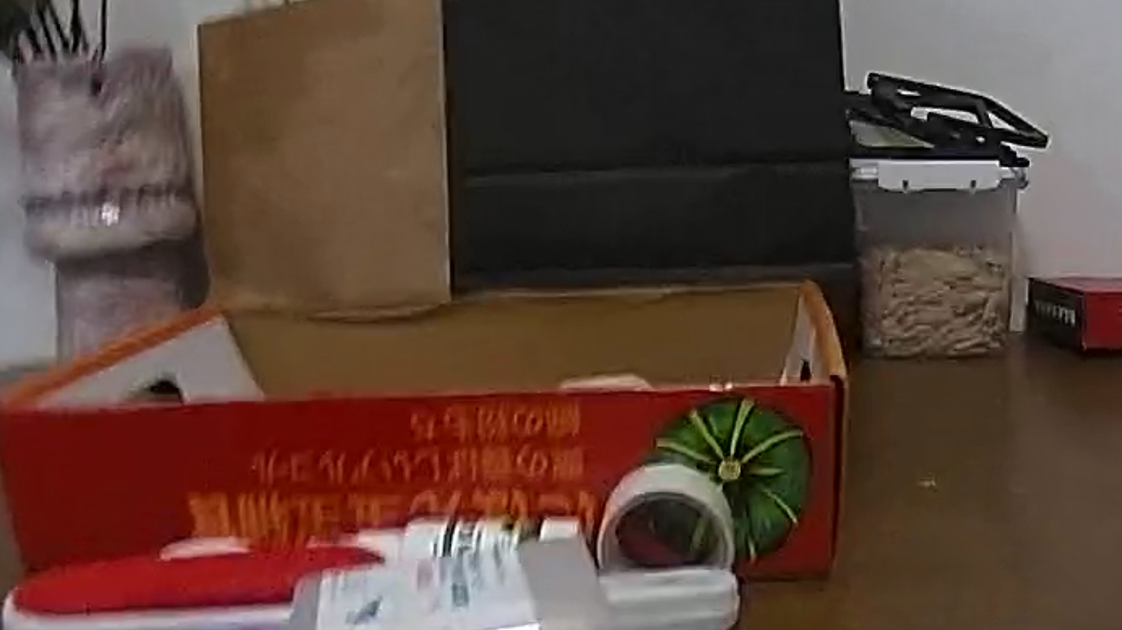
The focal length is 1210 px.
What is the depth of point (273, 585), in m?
0.36
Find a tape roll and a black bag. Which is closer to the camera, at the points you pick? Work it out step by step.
Tape roll: at (661, 517), depth ~ 41.7 cm
Black bag: at (643, 54), depth ~ 72.9 cm
Comparison: 41.7 < 72.9
Closer to the camera: tape roll
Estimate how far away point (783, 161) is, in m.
0.73
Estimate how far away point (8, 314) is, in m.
0.99
